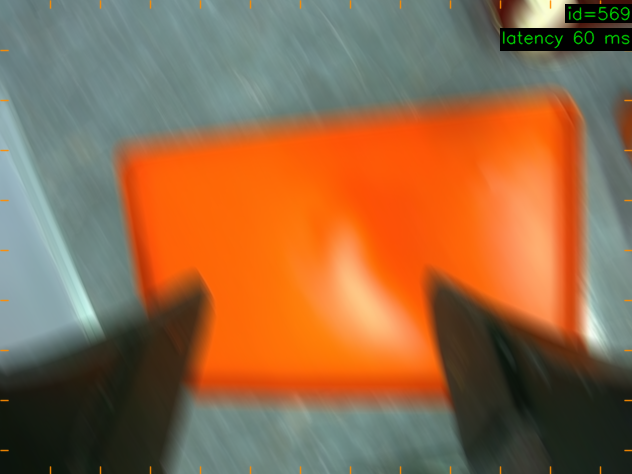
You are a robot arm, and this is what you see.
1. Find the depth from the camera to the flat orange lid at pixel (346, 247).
Estimated at 28.5 cm.
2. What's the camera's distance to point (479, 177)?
26.1 cm from the camera.
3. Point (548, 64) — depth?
Close to 24.4 cm.
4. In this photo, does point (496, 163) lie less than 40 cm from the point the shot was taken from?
yep
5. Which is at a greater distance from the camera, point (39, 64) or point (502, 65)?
Point (39, 64) is further away.
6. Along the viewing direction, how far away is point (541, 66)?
It's roughly 24.5 cm from the lens.
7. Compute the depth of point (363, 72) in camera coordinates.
The camera is 26.5 cm from point (363, 72).
